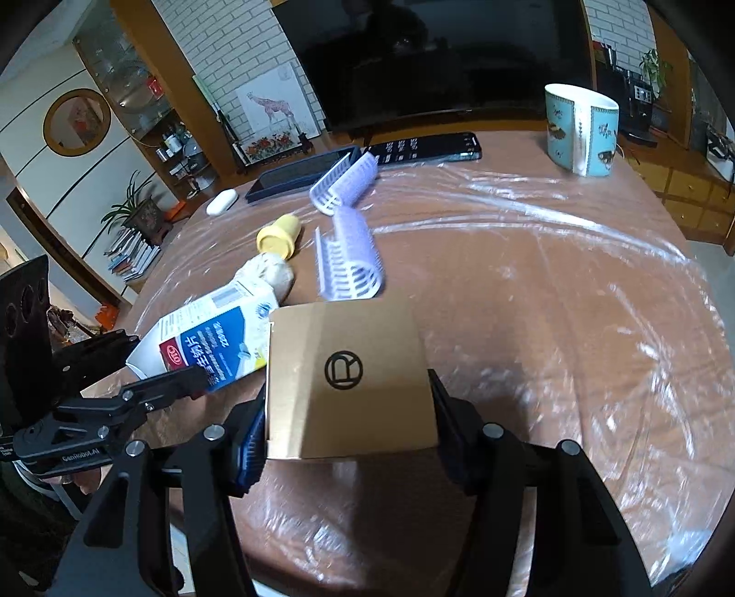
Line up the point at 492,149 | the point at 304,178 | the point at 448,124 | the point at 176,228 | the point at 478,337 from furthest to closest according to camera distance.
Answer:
the point at 176,228 → the point at 448,124 → the point at 304,178 → the point at 492,149 → the point at 478,337

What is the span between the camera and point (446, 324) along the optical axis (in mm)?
161

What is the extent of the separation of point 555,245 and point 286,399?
196 mm

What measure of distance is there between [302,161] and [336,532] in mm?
398

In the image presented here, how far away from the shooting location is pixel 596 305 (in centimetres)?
12.7

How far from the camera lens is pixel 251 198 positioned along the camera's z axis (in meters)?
0.34

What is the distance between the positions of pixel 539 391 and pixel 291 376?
0.12m

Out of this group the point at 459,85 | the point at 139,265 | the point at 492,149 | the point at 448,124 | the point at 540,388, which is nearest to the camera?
the point at 540,388

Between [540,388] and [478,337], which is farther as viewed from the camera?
[478,337]

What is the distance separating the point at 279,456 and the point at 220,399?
0.441 feet

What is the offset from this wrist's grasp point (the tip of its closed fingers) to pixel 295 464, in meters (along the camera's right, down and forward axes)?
(-0.035, 0.053, 0.012)

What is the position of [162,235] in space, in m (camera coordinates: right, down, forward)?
(-1.157, -0.445, 1.387)

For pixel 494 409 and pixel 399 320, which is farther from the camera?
pixel 494 409

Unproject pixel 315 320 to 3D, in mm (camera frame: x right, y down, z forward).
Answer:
(-14, 4, 100)

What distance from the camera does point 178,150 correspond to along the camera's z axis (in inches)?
55.28

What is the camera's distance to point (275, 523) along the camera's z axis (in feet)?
0.40

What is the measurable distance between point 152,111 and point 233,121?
0.59 metres

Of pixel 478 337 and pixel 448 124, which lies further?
pixel 448 124

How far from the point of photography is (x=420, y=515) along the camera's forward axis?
106mm

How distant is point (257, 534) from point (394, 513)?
0.277 feet

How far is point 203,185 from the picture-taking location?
62.98 inches

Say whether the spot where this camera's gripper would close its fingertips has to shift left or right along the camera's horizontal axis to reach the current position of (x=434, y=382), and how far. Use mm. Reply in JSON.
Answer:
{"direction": "right", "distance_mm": 28}

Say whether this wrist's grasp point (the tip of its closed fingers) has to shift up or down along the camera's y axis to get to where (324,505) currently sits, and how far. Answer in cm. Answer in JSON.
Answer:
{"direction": "down", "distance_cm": 6.8}

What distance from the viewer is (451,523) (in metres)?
0.10

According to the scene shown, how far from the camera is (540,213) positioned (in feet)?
0.59

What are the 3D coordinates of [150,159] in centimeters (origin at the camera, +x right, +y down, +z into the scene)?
(-139.8, -103.0, 137.1)

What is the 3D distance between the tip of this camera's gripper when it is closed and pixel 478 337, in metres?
0.07
